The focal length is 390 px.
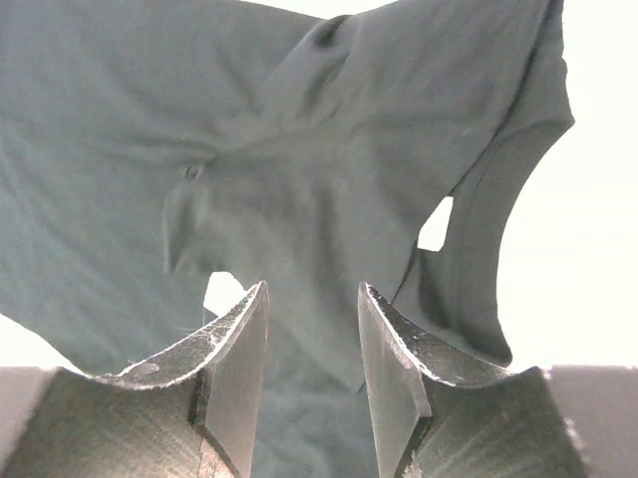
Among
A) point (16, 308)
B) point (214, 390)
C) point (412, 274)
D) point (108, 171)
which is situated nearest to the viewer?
point (214, 390)

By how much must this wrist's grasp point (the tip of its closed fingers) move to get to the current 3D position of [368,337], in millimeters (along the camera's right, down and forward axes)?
(17, 9, -31)

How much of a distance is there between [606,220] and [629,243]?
16 millimetres

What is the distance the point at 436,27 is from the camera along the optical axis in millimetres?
219

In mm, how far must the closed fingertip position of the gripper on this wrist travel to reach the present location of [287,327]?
145

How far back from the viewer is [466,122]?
220mm

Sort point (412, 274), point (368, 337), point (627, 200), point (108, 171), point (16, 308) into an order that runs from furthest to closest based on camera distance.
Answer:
point (16, 308), point (108, 171), point (412, 274), point (627, 200), point (368, 337)

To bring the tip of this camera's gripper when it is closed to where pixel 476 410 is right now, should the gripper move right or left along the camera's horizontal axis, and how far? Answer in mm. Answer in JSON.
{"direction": "right", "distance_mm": 21}

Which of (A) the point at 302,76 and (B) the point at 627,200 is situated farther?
(A) the point at 302,76

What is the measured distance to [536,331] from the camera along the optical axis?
220mm

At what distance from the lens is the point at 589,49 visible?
0.193m

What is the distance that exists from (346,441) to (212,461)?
23.6 cm

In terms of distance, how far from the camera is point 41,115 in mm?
362

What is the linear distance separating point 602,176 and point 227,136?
0.232 meters

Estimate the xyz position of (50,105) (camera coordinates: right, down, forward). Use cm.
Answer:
(-24.6, -12.5, 35.5)

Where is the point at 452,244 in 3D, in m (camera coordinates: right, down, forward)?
(0.080, 0.003, 0.232)

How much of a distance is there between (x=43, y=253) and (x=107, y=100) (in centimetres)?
17.7

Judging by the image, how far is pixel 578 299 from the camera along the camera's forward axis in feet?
0.689

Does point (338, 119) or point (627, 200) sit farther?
point (338, 119)

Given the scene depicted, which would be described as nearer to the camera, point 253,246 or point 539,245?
point 539,245

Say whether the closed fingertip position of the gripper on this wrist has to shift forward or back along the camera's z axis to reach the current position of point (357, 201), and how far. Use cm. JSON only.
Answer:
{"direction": "forward", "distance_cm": 10.3}

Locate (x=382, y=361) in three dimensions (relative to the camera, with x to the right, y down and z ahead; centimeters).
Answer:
(1.6, 2.9, 9.4)

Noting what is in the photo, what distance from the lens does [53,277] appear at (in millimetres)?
389

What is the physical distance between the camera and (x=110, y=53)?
31.8cm

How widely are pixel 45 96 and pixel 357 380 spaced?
1.222ft

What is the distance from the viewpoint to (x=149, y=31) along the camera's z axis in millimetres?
299

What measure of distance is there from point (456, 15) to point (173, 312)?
29.5 centimetres
